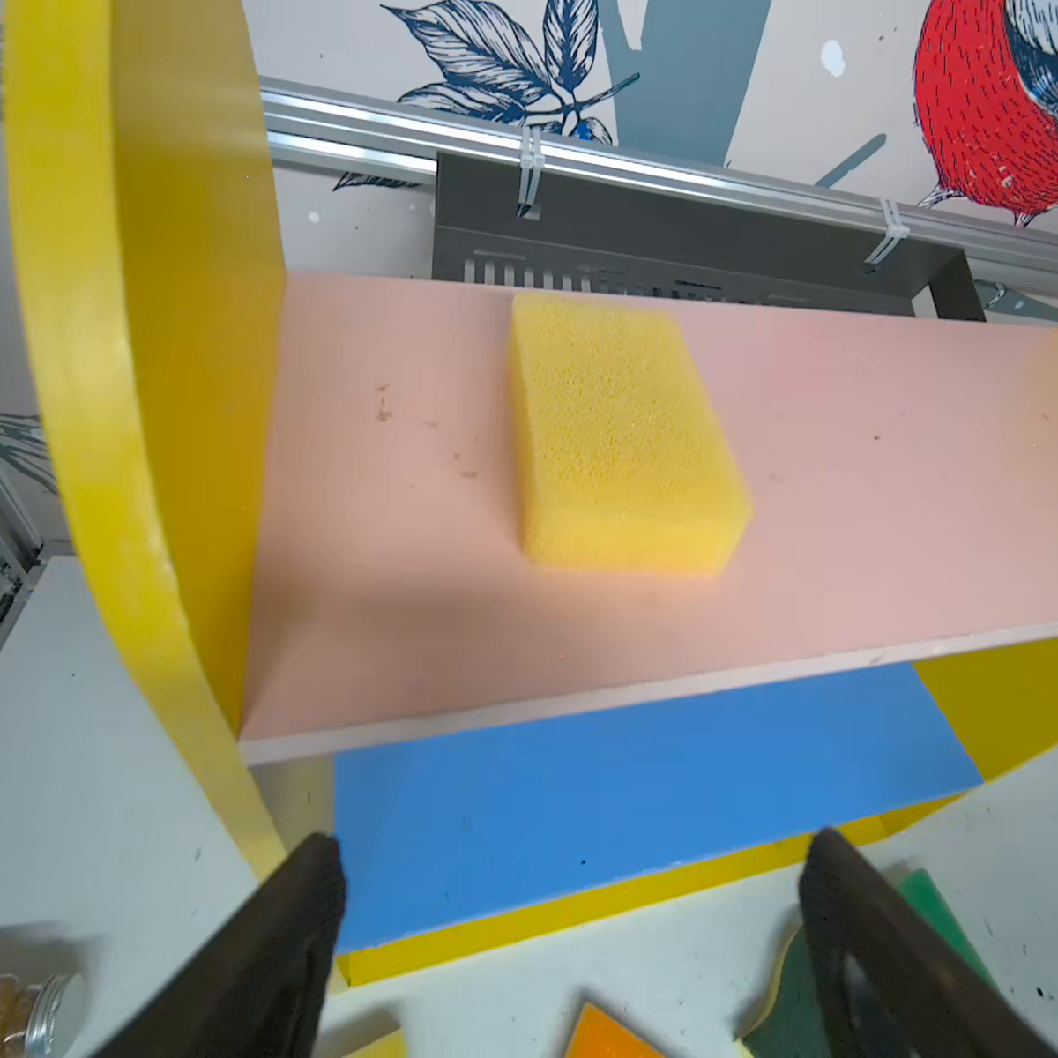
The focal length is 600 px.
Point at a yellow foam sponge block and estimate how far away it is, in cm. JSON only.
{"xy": [633, 494], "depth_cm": 17.7}
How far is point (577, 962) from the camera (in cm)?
46.9
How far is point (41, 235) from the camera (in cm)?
7.7
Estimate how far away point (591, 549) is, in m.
0.18
